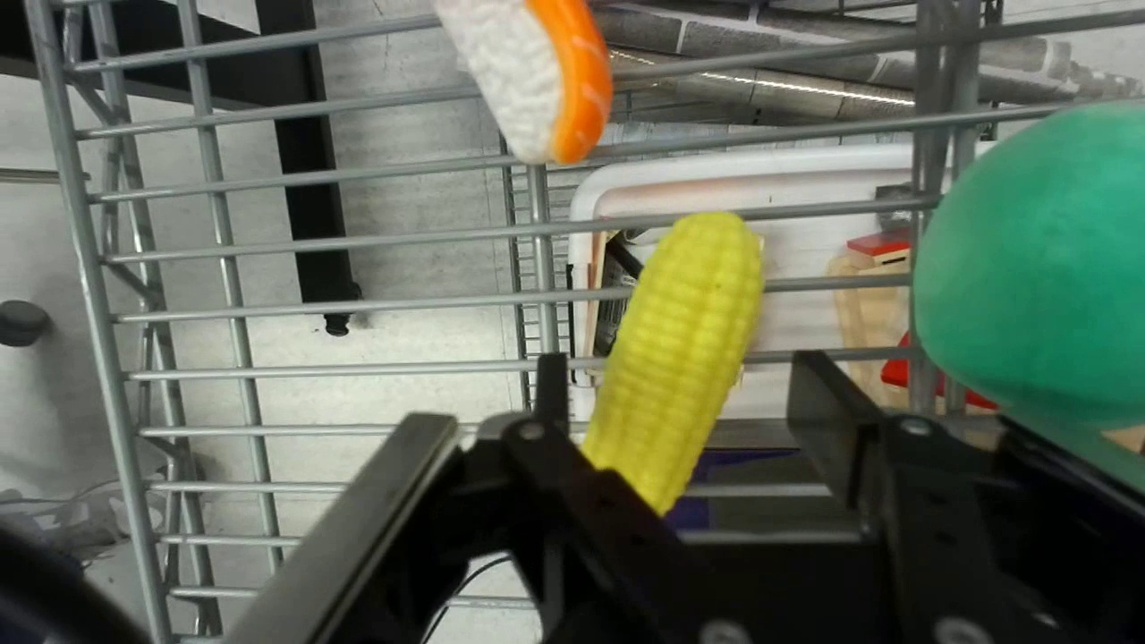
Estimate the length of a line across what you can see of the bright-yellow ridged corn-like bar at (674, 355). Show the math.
Physical span: about 3.1 cm
Opposite edges: (616, 332), (736, 381)
Span in pixels = sqrt((736 - 616)^2 + (381 - 332)^2) = 130 px
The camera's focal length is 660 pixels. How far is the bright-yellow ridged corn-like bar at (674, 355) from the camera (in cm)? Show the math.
Depth = focal length * physical span / span in pixels = 660 * 3.1 / 130 = 15.7 cm
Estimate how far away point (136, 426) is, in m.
0.228
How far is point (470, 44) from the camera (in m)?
0.159
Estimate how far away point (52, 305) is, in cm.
105.5
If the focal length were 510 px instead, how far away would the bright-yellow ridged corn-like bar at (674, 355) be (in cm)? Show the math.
Depth = focal length * physical span / span in pixels = 510 * 3.1 / 130 = 12.2 cm
